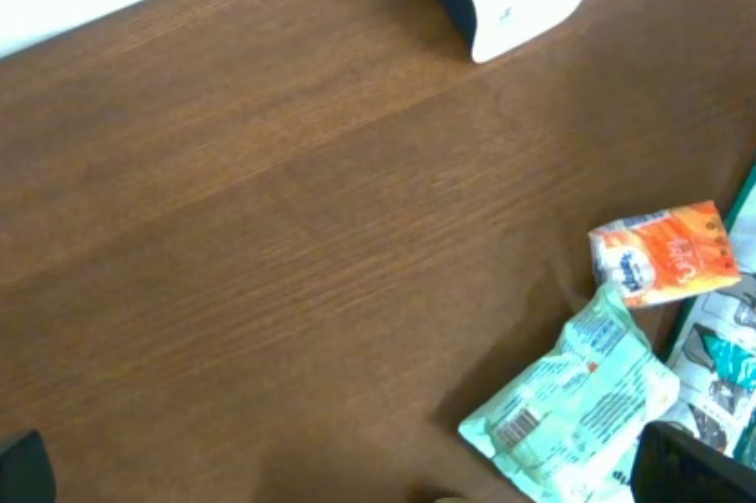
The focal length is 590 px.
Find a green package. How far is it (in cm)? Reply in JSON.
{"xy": [557, 425], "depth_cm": 34.0}
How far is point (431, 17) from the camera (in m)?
0.42
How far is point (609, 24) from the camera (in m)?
0.42
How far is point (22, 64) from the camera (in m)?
0.40
